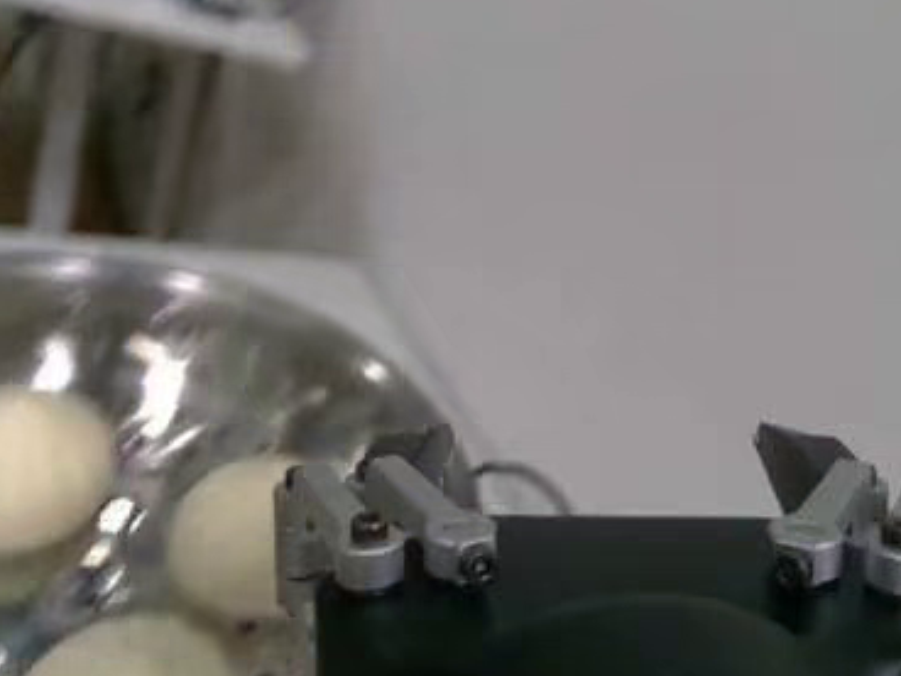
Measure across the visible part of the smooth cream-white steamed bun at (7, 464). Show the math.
Physical size: about 6.9 cm
Endpoints: (7, 388), (7, 557)
Size in pixels = 557 - 388 = 169 px
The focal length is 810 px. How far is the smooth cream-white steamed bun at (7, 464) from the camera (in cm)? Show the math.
Distance = focal length * physical size / size in pixels = 810 * 6.9 / 169 = 33.1 cm
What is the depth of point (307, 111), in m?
1.22
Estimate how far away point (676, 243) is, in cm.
59.7
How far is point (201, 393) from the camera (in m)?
0.44
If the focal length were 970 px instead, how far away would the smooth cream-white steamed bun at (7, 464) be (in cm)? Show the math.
Distance = focal length * physical size / size in pixels = 970 * 6.9 / 169 = 39.6 cm
